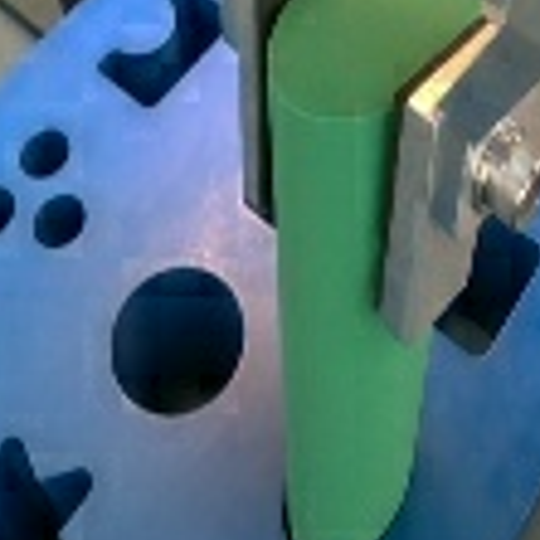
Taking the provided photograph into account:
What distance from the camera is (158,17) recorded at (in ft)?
1.053

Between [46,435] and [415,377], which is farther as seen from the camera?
[46,435]

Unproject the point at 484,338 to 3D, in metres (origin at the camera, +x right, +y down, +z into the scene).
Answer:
(0.084, 0.020, 0.295)

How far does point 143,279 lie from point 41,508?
6.5 cm

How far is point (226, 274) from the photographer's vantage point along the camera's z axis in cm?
25.9

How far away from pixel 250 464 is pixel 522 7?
149mm

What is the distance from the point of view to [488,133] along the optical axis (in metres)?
0.112

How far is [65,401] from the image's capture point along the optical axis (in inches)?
9.41

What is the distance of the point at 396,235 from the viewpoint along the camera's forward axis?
0.131 metres

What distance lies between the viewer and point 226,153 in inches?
11.20

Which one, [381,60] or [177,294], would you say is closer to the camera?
[381,60]

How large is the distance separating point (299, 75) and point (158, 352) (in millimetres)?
167

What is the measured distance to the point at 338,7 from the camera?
5.35 inches

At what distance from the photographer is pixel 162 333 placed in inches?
10.87

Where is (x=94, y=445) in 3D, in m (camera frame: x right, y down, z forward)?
(-0.053, 0.040, 0.232)

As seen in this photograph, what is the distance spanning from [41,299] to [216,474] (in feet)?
0.258

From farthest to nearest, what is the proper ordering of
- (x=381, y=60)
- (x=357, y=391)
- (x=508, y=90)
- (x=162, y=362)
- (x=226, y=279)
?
(x=162, y=362)
(x=226, y=279)
(x=357, y=391)
(x=381, y=60)
(x=508, y=90)

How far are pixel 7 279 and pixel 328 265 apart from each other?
0.156 meters

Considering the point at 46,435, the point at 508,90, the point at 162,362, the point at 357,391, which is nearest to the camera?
the point at 508,90

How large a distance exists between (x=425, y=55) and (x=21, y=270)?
17.6 centimetres

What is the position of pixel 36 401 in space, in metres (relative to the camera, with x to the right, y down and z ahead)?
(-0.073, 0.031, 0.240)

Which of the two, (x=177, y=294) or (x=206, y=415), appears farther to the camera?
(x=177, y=294)

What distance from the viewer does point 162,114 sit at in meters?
0.295
